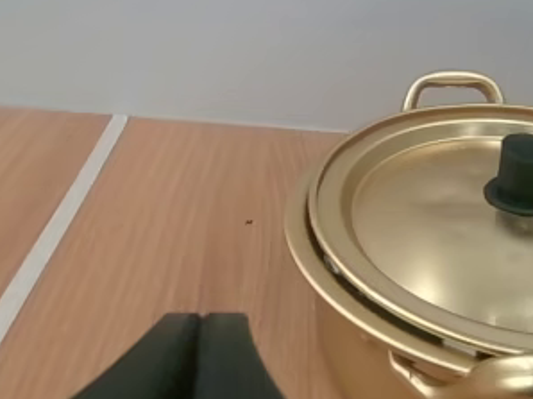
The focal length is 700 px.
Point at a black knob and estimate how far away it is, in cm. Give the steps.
Position in the image: (519, 192)
Edge pixels: (517, 213), (528, 135)
Size in the image = √((528 − 517)² + (213 − 135)²) = 79 px
Physical size ≈ 3.2 cm
Distance = focal length × physical size / size in the image = 700 × 3.2 / 79 = 28.4 cm
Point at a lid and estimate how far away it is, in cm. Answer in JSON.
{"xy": [510, 228], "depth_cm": 26.3}
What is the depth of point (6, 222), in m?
0.385
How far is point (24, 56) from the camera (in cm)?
48.2
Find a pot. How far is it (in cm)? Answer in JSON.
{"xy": [494, 322], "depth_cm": 22.8}
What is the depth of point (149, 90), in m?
0.488
